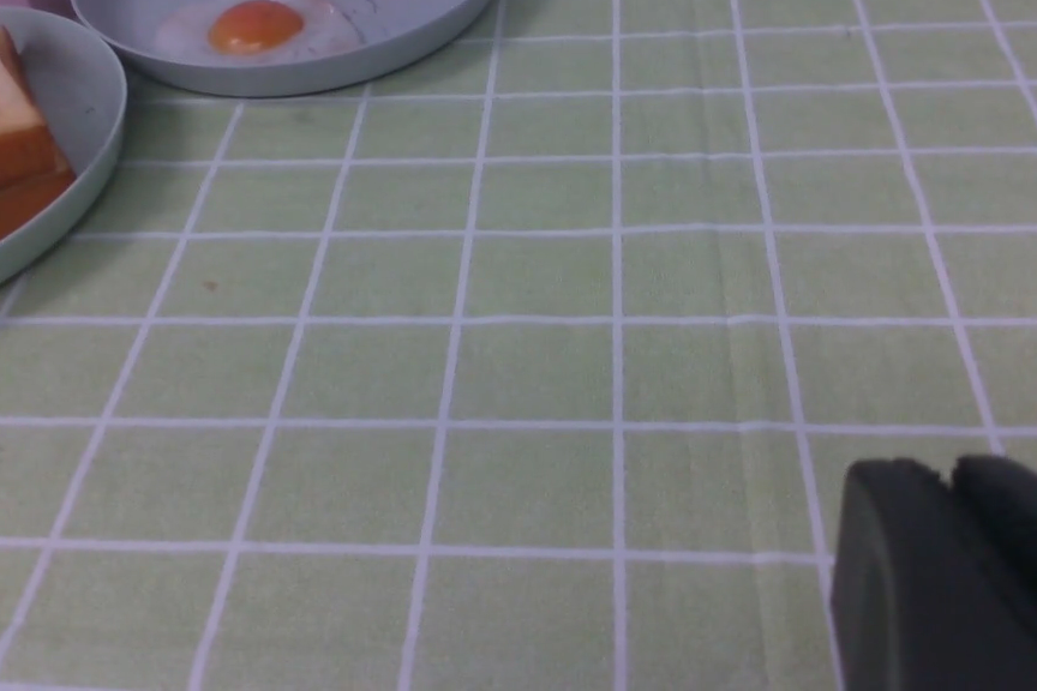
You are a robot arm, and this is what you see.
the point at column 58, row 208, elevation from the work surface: 1.7 cm
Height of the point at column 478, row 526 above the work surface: 0.0 cm
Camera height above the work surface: 23.5 cm
